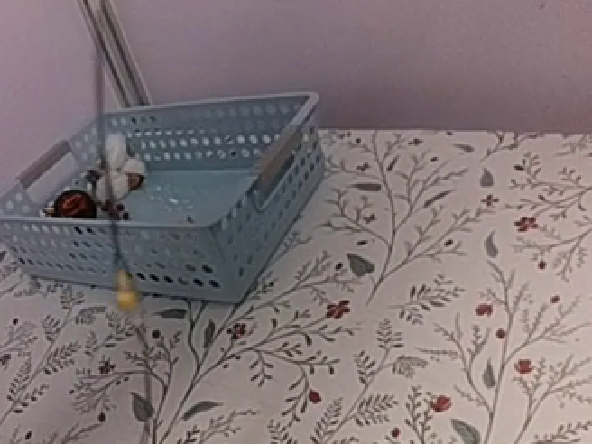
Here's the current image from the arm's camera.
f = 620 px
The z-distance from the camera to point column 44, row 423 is 41.2 centimeters.
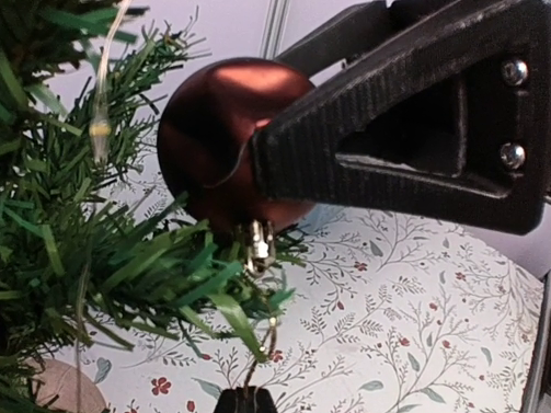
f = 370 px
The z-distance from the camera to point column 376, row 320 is 37.8 centimeters.
